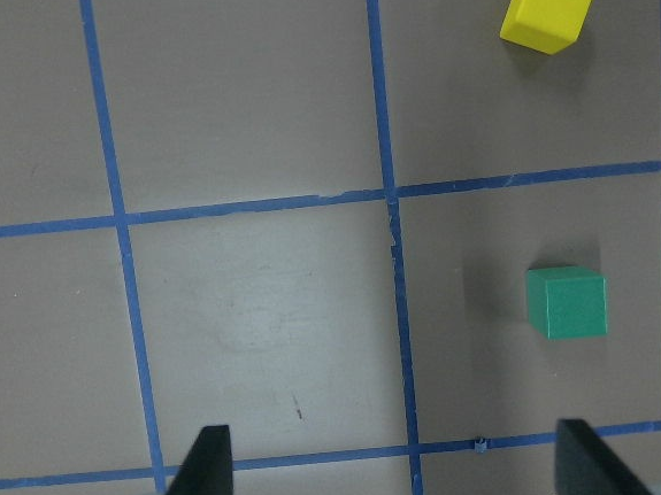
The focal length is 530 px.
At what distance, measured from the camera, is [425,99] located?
1.485ft

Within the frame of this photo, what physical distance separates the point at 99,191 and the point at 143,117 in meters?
0.076

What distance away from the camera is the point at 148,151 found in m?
0.469

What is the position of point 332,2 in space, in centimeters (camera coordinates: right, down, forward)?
(0.2, -20.5, 44.5)

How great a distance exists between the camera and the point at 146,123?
46.6cm

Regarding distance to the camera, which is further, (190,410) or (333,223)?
(190,410)

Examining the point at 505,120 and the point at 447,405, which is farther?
the point at 447,405

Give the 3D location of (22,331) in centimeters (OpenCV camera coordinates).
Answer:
(-28.2, 7.7, 49.7)

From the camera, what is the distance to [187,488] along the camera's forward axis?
11.5 centimetres

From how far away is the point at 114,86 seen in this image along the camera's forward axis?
462 millimetres

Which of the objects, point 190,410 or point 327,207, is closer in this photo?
point 327,207

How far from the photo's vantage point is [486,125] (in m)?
0.453

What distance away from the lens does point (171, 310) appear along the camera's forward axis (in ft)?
1.603

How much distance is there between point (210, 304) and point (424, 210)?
0.688 ft

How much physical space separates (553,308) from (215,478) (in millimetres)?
358

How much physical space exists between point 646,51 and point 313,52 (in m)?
0.282

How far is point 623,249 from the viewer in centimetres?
46.3

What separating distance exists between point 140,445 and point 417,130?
0.386m

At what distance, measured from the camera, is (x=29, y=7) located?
0.456 meters

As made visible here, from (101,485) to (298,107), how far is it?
0.400 meters

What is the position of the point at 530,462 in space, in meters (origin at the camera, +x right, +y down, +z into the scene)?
(0.187, 0.201, 0.494)
